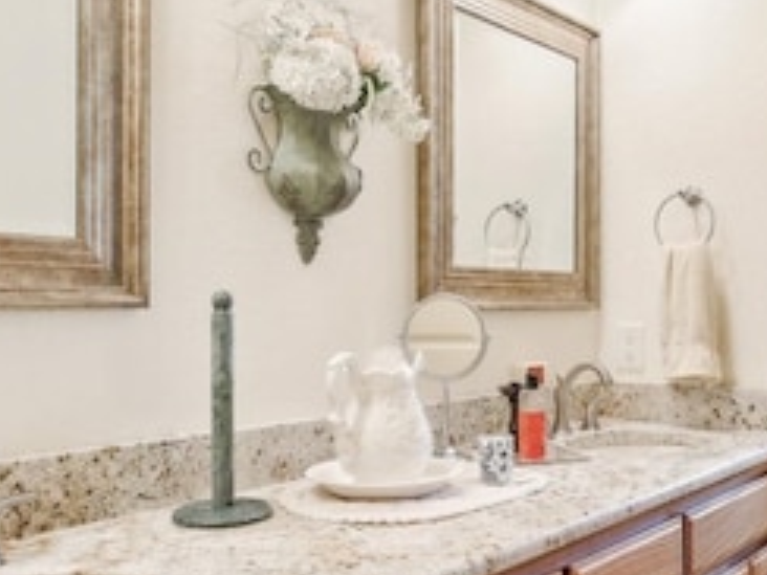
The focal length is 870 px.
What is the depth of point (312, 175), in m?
1.529
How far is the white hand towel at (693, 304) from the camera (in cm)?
214.3
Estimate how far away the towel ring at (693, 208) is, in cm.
224.4
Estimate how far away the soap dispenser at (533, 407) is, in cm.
176.9
